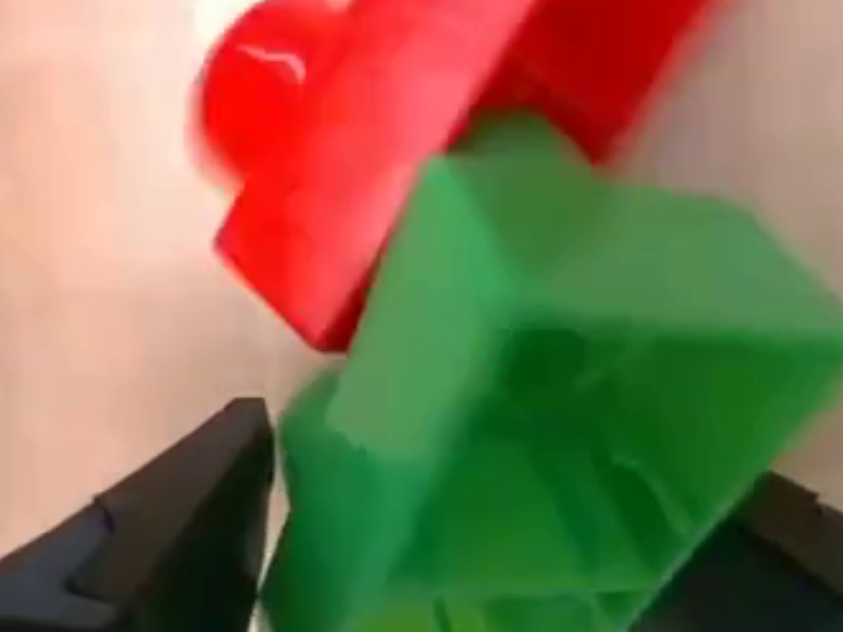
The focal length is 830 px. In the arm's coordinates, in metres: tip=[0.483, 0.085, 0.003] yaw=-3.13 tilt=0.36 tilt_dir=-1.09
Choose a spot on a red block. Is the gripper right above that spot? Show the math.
Red block: at (474, 44)
Where the gripper would land: (429, 450)
Gap right in the picture ≈ 0.007 m
Gap up in the picture ≈ 0.044 m
Picture right, in the arm's axes = (cos(yaw), sin(yaw)) = (cos(-3.13), sin(-3.13)) = (-1.000, -0.012)
Picture up, in the arm's axes = (-sin(yaw), cos(yaw)) = (0.012, -1.000)
Move = gap right × picture right + gap up × picture up = 0.007 × (-1.000, -0.012) + 0.044 × (0.012, -1.000) = (-0.006, -0.044) m
Target = tip + move = (0.483, 0.085) + (-0.006, -0.044) = (0.477, 0.041) m
Distance to move = √((-0.006)² + (-0.044)²) = 0.044 m
Lined up (within 0.02 m)? 0.044 ≥ 0.02, so no
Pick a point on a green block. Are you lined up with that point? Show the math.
Green block: at (551, 452)
Where the gripper would land: (429, 450)
Gap right in the picture ≈ 0.013 m
Gap up in the picture ≈ 0.008 m
Picture right, in the arm's axes = (cos(yaw), sin(yaw)) = (cos(-3.13), sin(-3.13)) = (-1.000, -0.012)
Picture up, in the arm's axes = (-sin(yaw), cos(yaw)) = (0.012, -1.000)
Move = gap right × picture right + gap up × picture up = 0.013 × (-1.000, -0.012) + 0.008 × (0.012, -1.000) = (-0.013, -0.008) m
Target = tip + move = (0.483, 0.085) + (-0.013, -0.008) = (0.470, 0.077) m
Distance to move = √((-0.013)² + (-0.008)²) = 0.015 m
Lined up (within 0.02 m)? 0.015 < 0.02, so yes
